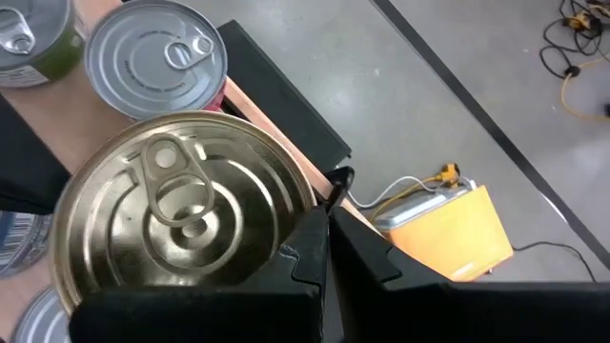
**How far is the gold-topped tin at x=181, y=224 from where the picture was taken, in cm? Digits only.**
11.3

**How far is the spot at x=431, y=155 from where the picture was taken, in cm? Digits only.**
123.9

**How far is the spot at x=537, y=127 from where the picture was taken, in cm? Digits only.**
140.0

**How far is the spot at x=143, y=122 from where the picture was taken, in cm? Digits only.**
11.2

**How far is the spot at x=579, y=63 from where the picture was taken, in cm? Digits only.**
152.5

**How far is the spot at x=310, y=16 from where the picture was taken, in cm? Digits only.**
119.3

